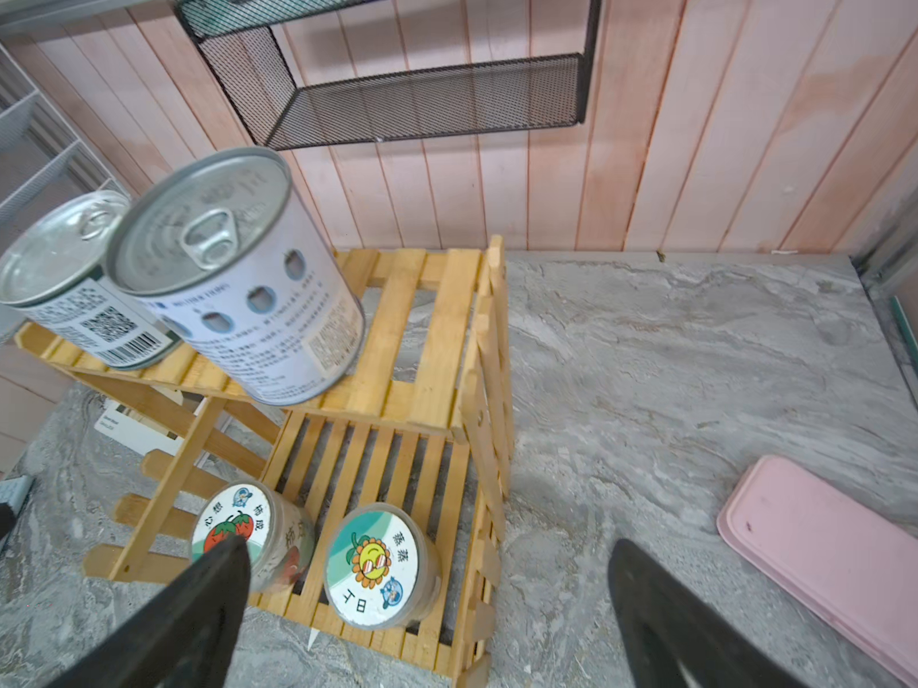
<question>If I wanted my jaws lined up with the pink case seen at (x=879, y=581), how far would I slide sideways? Tell me briefly.</question>
<answer>0.347 m right or so.</answer>
<question>how far do I still have to push forward to be even with the pink case
Tell me briefly.</question>
<answer>0.128 m from the fingertips.</answer>
<question>Tell me whether the pink case is above or below the gripper axis in the wrist view, and how far. Tell me briefly.</question>
<answer>Looks like 0.200 m down.</answer>
